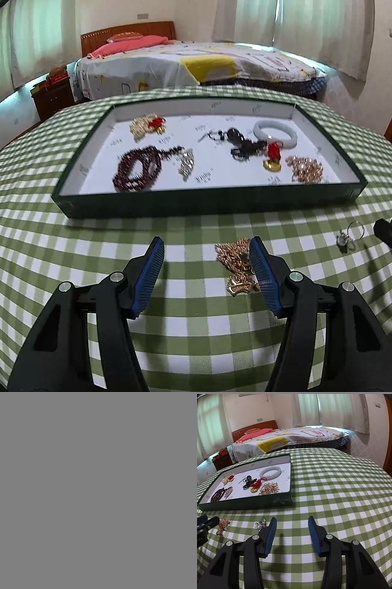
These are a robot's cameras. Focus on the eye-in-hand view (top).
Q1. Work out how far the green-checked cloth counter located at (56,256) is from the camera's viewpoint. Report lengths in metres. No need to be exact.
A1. Its depth is about 0.13 metres.

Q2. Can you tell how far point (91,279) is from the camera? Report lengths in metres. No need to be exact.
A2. Close to 0.12 metres.

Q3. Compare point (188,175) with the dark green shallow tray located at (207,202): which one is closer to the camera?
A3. Should be the dark green shallow tray located at (207,202).

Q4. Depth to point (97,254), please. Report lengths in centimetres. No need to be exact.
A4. 14 centimetres from the camera.

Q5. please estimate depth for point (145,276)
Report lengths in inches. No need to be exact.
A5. It's roughly 3 inches from the lens.

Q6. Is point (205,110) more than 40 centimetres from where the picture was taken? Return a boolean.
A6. false

